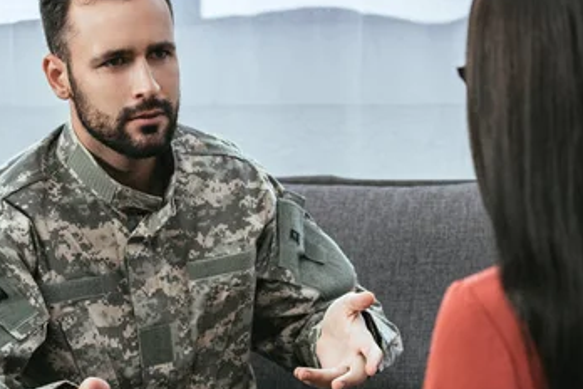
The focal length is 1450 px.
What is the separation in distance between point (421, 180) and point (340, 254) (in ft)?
1.58

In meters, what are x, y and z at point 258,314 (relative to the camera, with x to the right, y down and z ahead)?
(-0.05, 0.20, 2.39)

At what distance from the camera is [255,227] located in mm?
2351

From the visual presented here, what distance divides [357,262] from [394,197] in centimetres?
15

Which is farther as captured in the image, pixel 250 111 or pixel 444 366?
pixel 250 111

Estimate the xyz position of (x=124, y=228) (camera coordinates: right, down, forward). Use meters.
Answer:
(-0.26, 0.05, 2.27)

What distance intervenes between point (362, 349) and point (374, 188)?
25.6 inches

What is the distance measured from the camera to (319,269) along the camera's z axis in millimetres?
2372

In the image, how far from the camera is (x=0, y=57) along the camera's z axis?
10.3ft

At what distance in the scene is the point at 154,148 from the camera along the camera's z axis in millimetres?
2210

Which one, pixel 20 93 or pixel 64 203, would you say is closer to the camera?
pixel 64 203

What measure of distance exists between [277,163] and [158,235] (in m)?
0.83

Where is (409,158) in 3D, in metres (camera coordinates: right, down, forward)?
(0.25, -0.08, 3.05)

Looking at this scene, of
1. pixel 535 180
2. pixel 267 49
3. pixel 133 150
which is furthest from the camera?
pixel 267 49

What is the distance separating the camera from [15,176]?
2.26 metres

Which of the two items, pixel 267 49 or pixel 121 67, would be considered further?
pixel 267 49

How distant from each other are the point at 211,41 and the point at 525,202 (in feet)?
6.64

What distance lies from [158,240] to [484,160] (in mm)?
1209

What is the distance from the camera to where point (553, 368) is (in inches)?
42.8

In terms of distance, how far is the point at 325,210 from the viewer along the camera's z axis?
8.70 ft

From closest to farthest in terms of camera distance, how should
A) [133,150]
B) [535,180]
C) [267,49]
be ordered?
[535,180]
[133,150]
[267,49]

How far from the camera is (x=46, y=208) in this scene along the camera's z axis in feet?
7.34

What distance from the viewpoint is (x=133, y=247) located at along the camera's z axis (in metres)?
2.26
